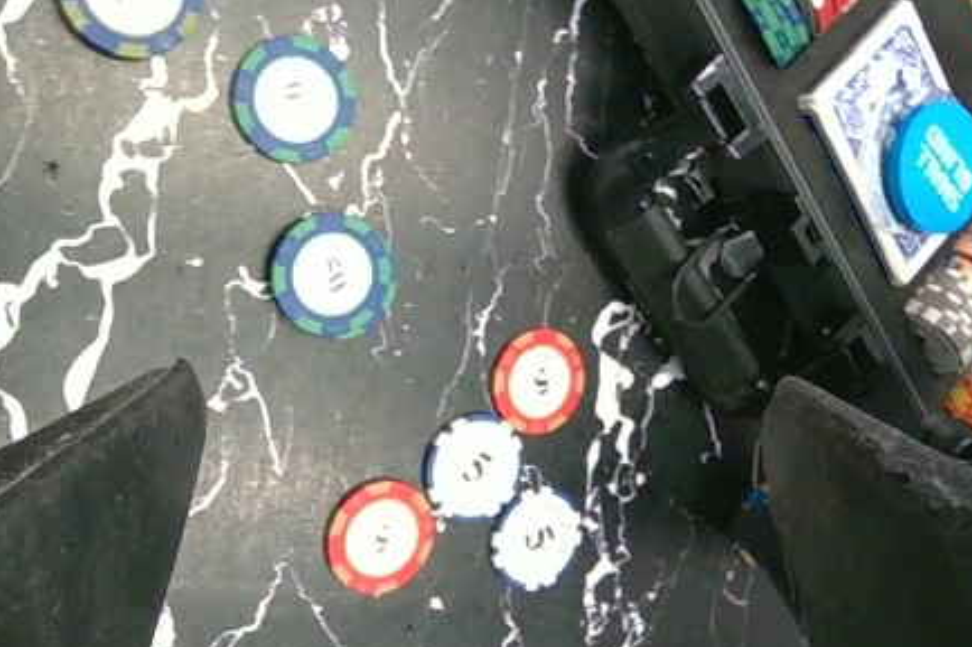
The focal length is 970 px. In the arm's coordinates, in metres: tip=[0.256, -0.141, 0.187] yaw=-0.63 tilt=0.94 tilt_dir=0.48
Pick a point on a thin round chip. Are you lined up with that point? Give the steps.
Thin round chip: at (379, 536)
Going straight down, the gripper lands at: (189, 301)
Offset right in the picture ≈ 0.063 m
Offset up in the picture ≈ -0.084 m
Picture right, in the arm's axes = (cos(yaw), sin(yaw)) = (cos(-0.63), sin(-0.63)) = (0.808, -0.589)
Picture up, in the arm's axes = (-sin(yaw), cos(yaw)) = (0.589, 0.808)
Move = offset right × picture right + offset up × picture up = 0.063 × (0.808, -0.589) + (-0.084) × (0.589, 0.808) = (0.001, -0.105) m
New position = tip + move = (0.256, -0.141) + (0.001, -0.105) = (0.257, -0.246) m
Distance to move = √(0.001² + (-0.105)²) = 0.105 m
Lined up (within 0.02 m)? 0.105 ≥ 0.02, so no
